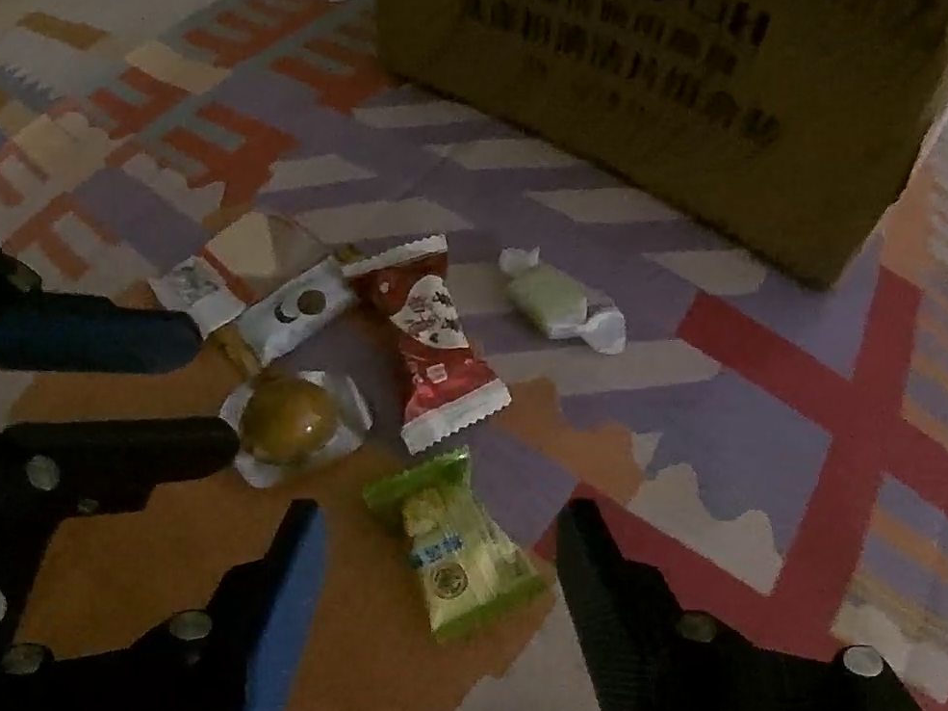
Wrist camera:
Question: Would it be wrong to say the part of the cardboard box at <675, 9> is in the left half of the picture?
Answer: yes

Question: Suppose the green packet at <458, 553> is rotated so it points at the white sachet at <294, 312>. Does it then point right or left in the camera's view?
Answer: left

Question: If a person looks straight into the lens, is the white sachet at <294, 312> on their left side relative to the green packet at <458, 553>?
Answer: no

Question: Scanning the photo from top to bottom, which of the white sachet at <294, 312> or the green packet at <458, 553> would you reach first?
Answer: the white sachet

